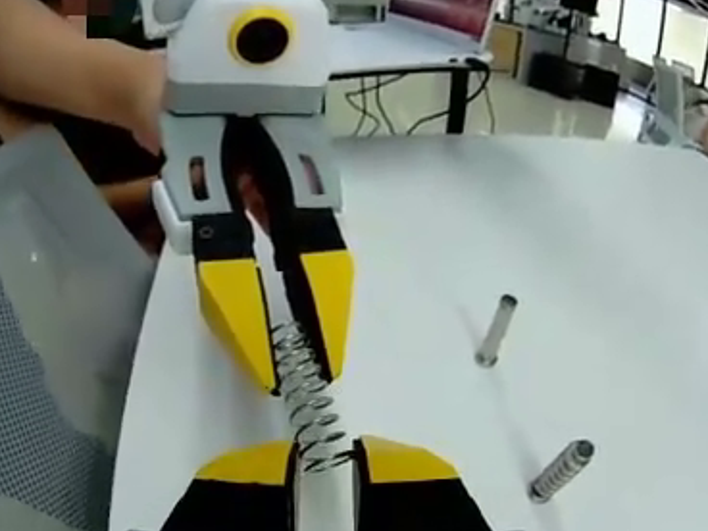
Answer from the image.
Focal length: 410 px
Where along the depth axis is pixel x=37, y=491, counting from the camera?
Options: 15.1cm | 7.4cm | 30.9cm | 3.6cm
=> 15.1cm
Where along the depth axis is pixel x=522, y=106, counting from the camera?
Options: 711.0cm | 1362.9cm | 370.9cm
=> 370.9cm
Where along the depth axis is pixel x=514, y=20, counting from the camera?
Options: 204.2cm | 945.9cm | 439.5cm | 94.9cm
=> 439.5cm
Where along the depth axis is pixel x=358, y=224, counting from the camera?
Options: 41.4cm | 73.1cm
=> 41.4cm
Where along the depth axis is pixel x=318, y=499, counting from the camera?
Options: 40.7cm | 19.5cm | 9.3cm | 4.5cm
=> 19.5cm
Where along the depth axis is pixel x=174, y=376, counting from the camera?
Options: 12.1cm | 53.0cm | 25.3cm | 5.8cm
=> 25.3cm
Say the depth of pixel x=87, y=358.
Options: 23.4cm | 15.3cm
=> 23.4cm
